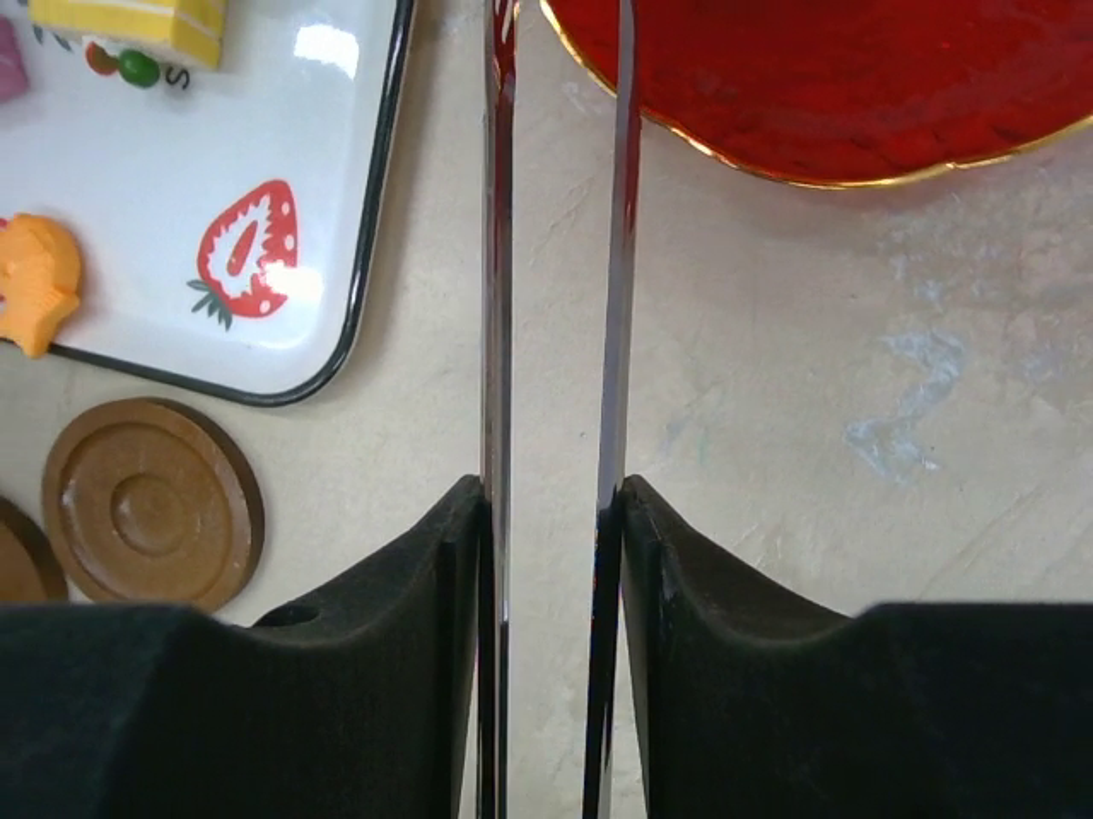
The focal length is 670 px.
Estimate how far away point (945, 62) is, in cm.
23.2
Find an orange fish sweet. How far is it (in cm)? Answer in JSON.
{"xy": [40, 255], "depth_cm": 28.1}
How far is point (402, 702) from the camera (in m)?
0.06
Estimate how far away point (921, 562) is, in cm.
26.3
